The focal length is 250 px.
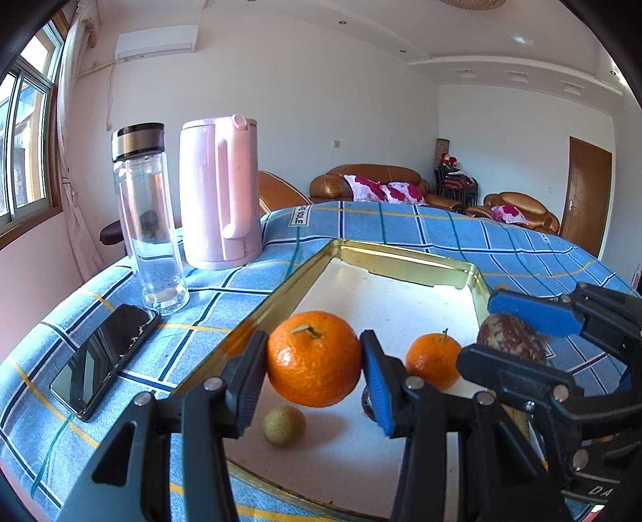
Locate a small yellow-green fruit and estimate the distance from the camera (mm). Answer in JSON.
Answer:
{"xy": [284, 425], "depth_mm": 118}

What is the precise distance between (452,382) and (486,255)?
0.367 metres

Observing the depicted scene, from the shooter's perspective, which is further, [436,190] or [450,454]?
[436,190]

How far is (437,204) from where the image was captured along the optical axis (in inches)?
118.49

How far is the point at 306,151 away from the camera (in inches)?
99.68

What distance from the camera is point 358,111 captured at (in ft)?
8.671

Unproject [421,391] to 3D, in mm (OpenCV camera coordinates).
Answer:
(36, 39, 70)

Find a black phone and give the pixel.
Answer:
(104,355)

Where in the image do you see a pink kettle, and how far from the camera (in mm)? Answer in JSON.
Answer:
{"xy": [218, 193], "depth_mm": 301}

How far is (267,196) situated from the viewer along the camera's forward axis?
124.0 centimetres

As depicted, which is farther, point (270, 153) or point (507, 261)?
point (270, 153)

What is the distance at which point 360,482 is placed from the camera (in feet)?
0.329

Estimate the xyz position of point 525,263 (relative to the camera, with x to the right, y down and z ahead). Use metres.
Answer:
(0.442, -0.023, 0.371)

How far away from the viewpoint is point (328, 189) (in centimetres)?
251.3

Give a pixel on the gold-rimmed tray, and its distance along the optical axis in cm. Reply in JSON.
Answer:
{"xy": [385, 257], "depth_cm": 30.9}

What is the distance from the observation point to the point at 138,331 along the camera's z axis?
204 mm

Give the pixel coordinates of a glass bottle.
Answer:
(146,217)

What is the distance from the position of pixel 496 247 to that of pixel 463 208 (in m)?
3.521

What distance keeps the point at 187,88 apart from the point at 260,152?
1.045 meters

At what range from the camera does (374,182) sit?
2525 mm

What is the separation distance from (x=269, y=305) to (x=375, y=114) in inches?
139.66

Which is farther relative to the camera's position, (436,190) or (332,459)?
(436,190)
